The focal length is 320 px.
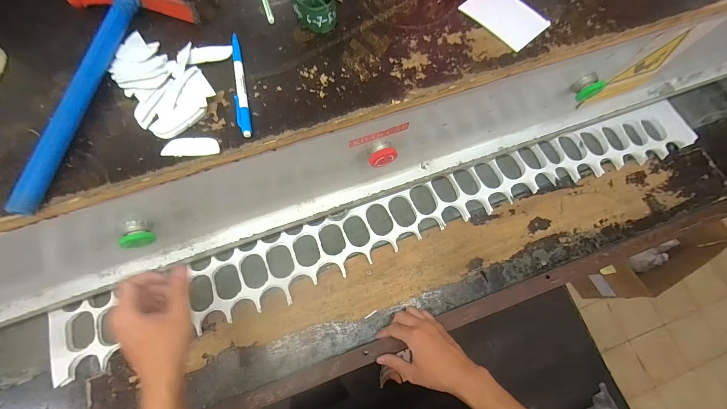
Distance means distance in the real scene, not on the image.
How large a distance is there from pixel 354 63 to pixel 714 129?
84.4cm

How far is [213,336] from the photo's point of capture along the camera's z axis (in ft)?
1.751

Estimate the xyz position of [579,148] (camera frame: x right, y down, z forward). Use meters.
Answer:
(0.431, -0.112, 0.629)

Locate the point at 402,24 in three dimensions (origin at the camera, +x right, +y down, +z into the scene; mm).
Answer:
(46, -214, 375)

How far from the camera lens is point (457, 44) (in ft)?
1.196

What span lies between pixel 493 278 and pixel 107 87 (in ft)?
2.004

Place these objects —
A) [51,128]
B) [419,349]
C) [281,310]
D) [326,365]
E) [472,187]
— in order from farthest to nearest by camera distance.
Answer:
[472,187], [281,310], [326,365], [419,349], [51,128]

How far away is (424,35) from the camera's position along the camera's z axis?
14.51 inches

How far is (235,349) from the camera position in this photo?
0.530 metres

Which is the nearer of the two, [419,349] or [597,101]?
[419,349]

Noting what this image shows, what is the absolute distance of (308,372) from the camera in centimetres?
49.1

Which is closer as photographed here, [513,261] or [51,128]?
[51,128]

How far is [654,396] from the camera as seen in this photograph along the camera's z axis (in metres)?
1.366

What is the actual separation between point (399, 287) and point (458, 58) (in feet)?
1.227

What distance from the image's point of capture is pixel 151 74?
335 millimetres

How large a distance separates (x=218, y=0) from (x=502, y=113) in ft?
1.730

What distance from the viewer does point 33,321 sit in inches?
20.60

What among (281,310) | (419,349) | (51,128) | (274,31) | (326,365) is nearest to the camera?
(51,128)

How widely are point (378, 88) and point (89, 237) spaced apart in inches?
22.79

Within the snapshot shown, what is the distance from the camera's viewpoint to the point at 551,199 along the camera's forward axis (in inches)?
24.01

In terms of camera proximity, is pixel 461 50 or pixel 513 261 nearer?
pixel 461 50

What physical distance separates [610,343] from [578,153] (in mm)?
1281

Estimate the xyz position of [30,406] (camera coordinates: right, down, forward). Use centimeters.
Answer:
(-55.0, 33.4, 52.1)
